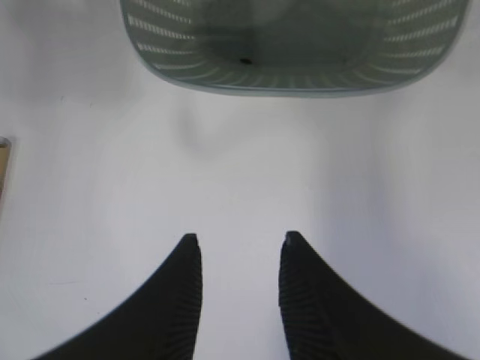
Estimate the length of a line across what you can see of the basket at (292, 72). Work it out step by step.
Real span ~ 13.5 cm
Edges: (134, 48), (451, 48)
Apparent span = 451 - 134 = 317 px
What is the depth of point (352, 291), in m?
0.084
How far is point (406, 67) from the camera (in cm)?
17.5
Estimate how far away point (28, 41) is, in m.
0.269
